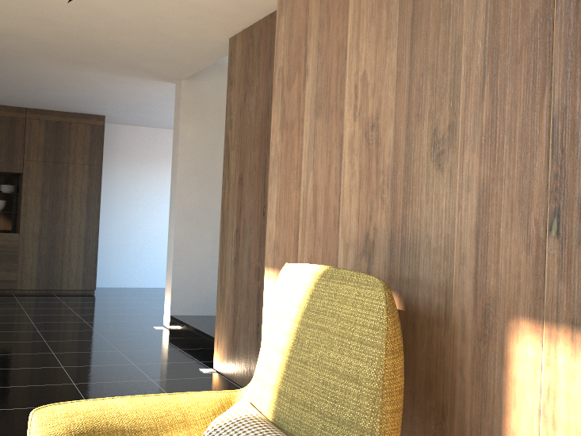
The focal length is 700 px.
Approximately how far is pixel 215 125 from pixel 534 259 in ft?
20.7

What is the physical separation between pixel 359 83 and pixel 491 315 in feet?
3.02

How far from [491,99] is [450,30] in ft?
0.87

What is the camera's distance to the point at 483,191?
1745 millimetres

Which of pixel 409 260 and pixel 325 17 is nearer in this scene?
pixel 409 260

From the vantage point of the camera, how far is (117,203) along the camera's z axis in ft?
37.6

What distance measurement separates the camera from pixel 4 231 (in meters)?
10.4

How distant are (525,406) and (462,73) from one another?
827 mm

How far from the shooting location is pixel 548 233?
5.11 ft

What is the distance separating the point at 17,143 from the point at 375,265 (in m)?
8.93

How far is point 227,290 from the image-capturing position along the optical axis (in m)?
5.47

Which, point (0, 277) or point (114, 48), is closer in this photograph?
point (114, 48)

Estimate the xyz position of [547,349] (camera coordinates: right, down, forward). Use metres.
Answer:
(0.55, 0.28, 1.55)

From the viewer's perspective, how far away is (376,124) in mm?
2188

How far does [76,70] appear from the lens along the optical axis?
7189mm

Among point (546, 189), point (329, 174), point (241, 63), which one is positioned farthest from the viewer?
point (241, 63)

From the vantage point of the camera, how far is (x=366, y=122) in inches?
88.1

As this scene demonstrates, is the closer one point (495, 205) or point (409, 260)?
point (495, 205)

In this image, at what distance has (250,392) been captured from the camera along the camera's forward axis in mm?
2161

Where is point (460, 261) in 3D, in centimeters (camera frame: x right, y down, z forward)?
(43, 11, 181)

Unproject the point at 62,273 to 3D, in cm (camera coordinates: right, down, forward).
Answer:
(-338, 83, 1025)

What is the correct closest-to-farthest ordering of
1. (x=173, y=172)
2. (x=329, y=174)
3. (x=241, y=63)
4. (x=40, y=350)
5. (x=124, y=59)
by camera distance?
(x=329, y=174)
(x=241, y=63)
(x=40, y=350)
(x=124, y=59)
(x=173, y=172)

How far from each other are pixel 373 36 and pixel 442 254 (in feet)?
2.51
